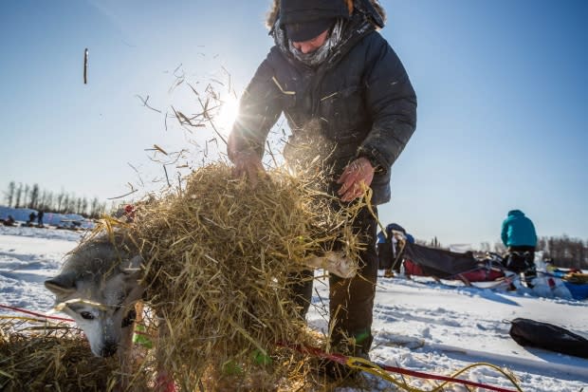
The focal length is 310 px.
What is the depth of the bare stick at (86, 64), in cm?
190.1
